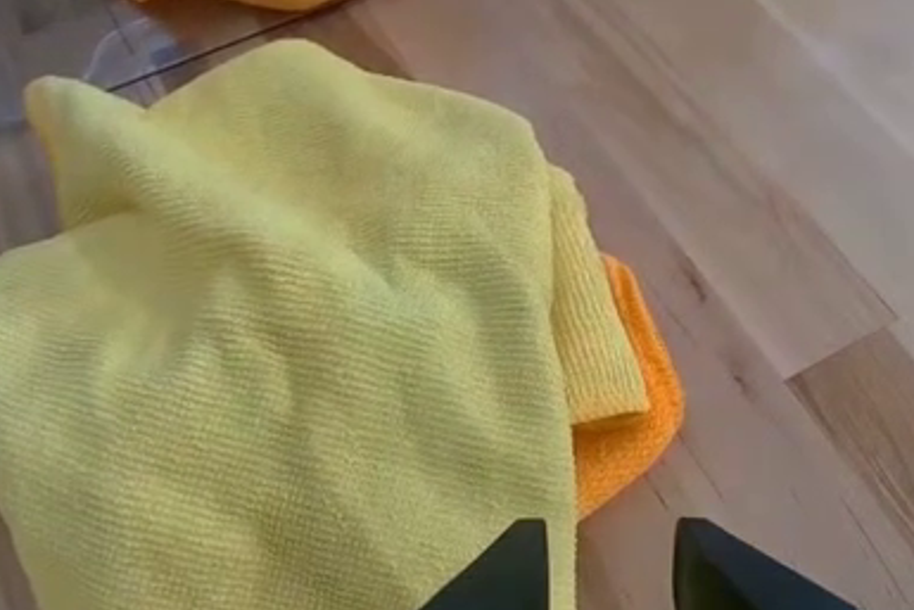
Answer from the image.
Would cropping away the right half of this picture keep the part of the yellow towel at (x=250, y=369) in view?
yes
If only the right half of the picture were kept, would the part of the orange towel at (x=642, y=426) be cropped out?
no
Pulling the yellow towel at (x=250, y=369) toward the side edge of the photo it's farthest from: left or right?
right
